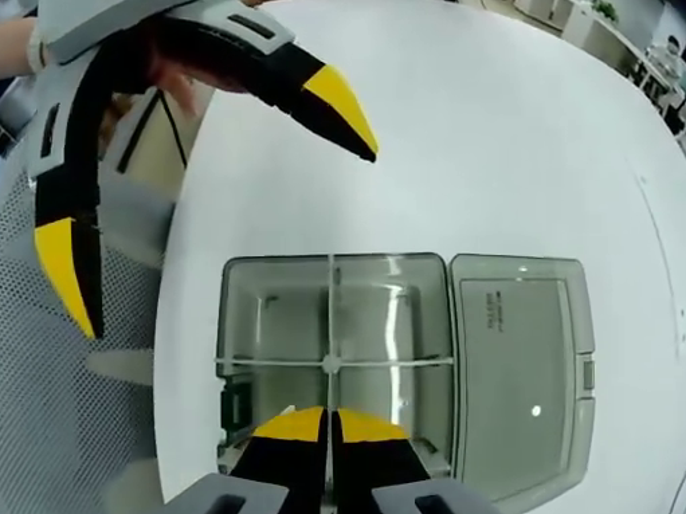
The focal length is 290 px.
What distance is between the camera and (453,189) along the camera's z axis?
0.207 metres

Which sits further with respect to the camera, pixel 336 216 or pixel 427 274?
pixel 336 216

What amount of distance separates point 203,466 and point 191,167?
25.0cm

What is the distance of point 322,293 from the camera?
0.180m

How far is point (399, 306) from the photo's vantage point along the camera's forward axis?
17.5cm

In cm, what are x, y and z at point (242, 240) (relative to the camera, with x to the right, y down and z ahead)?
(-7.3, -1.3, 19.7)

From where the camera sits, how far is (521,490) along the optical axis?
4.08 inches

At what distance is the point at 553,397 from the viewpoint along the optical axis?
0.127 meters

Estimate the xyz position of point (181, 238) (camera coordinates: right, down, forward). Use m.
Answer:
(-0.128, -0.017, 0.201)

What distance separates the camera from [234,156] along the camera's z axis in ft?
0.751

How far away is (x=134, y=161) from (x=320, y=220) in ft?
5.595

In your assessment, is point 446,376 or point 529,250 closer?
point 446,376

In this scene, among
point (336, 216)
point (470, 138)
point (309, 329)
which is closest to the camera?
point (309, 329)

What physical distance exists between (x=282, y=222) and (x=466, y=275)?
129 mm

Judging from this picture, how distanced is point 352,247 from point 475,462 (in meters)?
0.157

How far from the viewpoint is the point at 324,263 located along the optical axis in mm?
143

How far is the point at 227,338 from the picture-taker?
5.12 inches

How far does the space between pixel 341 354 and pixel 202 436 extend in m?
0.114

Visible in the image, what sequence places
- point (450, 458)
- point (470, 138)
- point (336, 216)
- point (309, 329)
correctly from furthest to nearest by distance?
point (470, 138), point (336, 216), point (309, 329), point (450, 458)

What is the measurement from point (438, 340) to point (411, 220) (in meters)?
0.089

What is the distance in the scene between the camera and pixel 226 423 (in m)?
0.116

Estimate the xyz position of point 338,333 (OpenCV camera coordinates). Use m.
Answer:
(-0.002, 0.047, 0.170)
